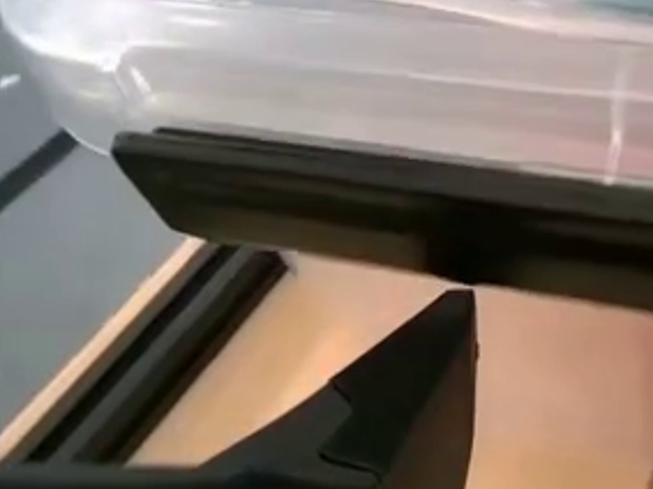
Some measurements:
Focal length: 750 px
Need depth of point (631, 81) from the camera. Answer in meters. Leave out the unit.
0.073
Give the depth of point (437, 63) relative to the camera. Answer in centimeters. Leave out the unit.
8.4
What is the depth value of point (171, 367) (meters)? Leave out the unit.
0.264
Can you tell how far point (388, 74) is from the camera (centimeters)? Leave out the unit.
8.6
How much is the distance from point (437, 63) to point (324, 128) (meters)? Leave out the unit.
0.017
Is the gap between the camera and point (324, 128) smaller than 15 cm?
Yes
